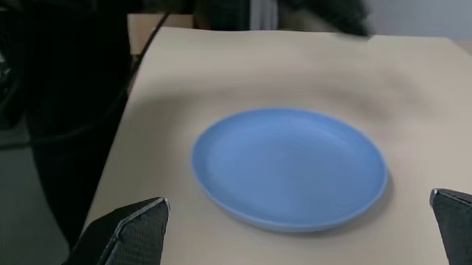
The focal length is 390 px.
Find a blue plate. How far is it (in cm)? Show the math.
Location: (289, 167)
Edges: (192, 170), (387, 170)
Size in the image = 387 - 192 = 195 px
Real size: about 18.3 cm
Distance = focal length * real size / size in the image = 390 * 18.3 / 195 = 36.6 cm
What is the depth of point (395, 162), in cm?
41.6
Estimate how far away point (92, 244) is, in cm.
6.9
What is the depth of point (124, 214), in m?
0.079
